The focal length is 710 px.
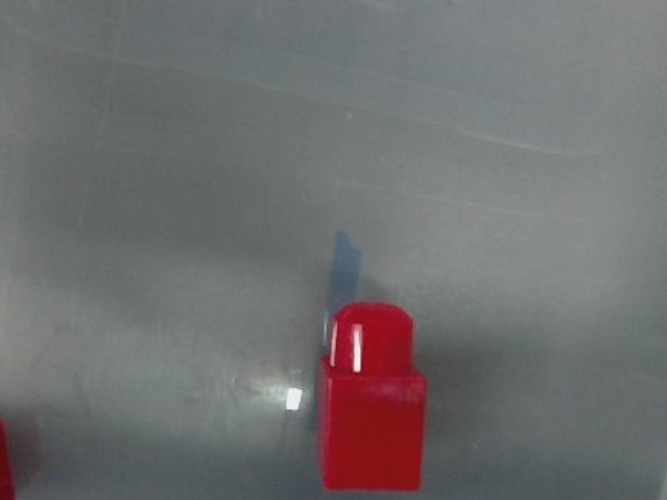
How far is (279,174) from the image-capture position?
251mm

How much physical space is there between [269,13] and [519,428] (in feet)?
0.58

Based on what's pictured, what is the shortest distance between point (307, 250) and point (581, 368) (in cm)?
11.4

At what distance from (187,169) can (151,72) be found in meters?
0.03

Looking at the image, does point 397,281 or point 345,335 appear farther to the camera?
point 397,281

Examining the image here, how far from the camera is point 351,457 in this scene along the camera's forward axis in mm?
231

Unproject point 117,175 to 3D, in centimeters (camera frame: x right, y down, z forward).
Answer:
(-7.5, -2.6, 24.5)

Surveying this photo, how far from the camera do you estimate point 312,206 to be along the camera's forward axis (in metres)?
0.25

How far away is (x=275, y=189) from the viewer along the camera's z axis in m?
0.25

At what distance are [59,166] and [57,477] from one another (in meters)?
0.11

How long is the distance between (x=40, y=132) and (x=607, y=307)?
21.4 centimetres

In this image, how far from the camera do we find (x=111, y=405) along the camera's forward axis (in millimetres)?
253

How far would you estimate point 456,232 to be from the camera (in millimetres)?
260

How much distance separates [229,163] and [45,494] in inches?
5.47

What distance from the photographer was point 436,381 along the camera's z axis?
265mm

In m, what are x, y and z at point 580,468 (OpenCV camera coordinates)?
(0.096, 0.085, 0.275)

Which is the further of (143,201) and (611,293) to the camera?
(611,293)

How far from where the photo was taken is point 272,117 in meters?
0.25

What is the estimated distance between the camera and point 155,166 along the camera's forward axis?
246 mm

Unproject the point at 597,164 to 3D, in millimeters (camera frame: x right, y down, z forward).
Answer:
(96, -31, 262)
